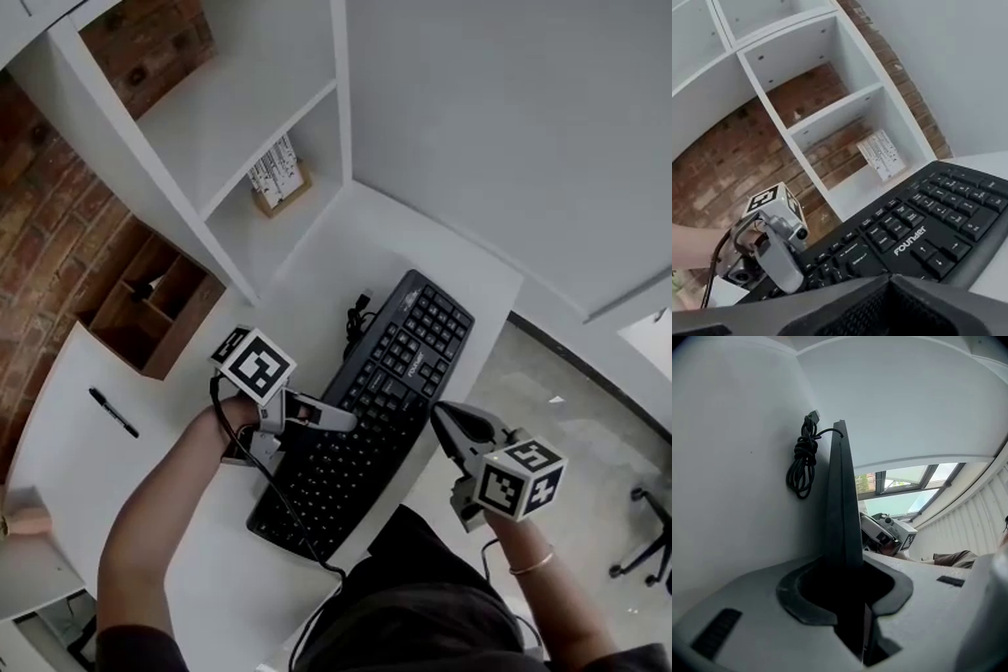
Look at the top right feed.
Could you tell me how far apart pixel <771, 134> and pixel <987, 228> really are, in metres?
Roughly 0.729 m.

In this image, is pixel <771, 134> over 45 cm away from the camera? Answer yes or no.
Yes.

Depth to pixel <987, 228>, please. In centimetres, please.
Roughly 11.7 cm.

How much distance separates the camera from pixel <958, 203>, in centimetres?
Roughly 15.6 cm.

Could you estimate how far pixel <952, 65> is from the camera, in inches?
Roughly 20.7 in.

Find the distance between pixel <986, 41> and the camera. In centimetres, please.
Roughly 36.4 cm.

